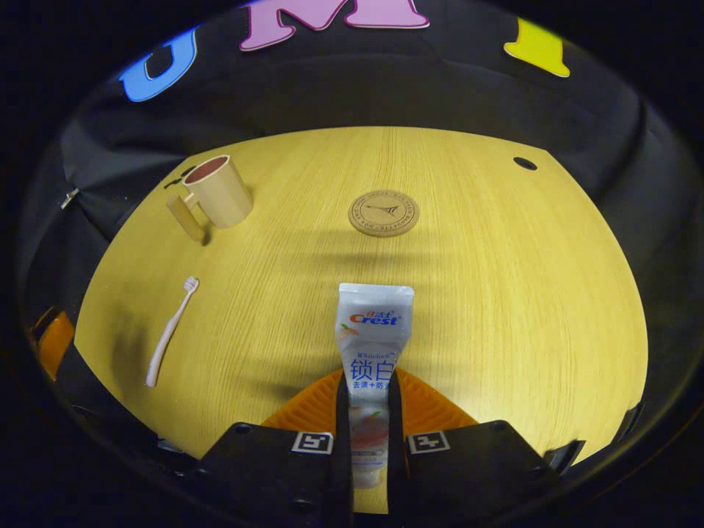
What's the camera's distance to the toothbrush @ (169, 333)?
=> About 22.2 cm
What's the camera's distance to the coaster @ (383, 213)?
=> About 30.5 cm
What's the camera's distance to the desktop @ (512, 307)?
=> About 20.3 cm
